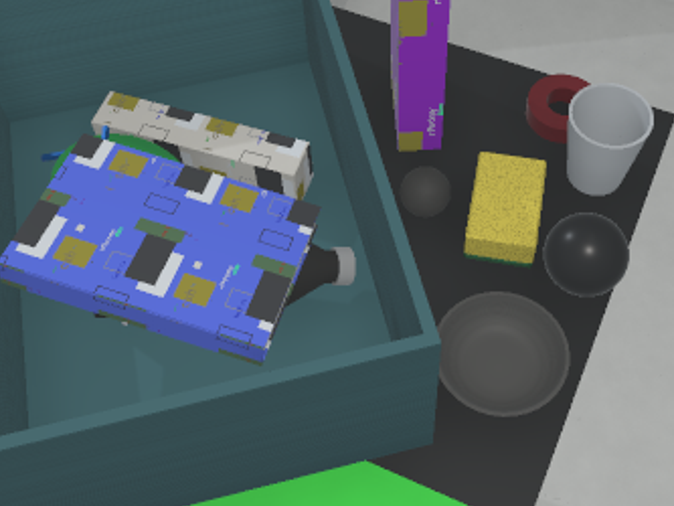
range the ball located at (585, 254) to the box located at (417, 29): 21.4 cm
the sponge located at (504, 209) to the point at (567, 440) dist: 76.2 cm
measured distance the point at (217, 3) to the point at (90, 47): 11.8 cm
